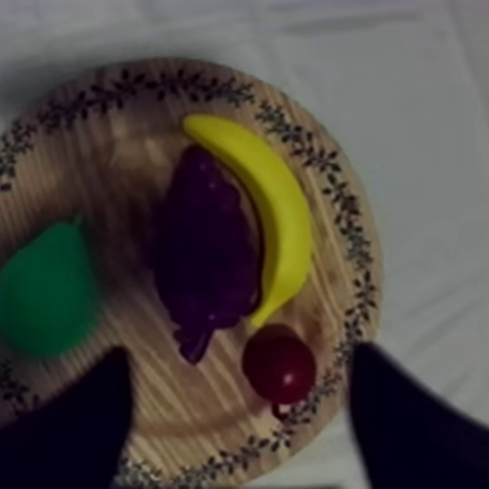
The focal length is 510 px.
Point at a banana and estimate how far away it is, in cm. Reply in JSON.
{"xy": [272, 208], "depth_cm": 32.0}
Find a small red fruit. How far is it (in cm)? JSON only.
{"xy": [278, 366], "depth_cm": 32.5}
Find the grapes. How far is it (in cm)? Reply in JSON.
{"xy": [204, 247], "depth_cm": 29.2}
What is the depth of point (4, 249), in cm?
28.9
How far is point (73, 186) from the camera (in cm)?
30.8
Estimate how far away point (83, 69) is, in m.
0.31
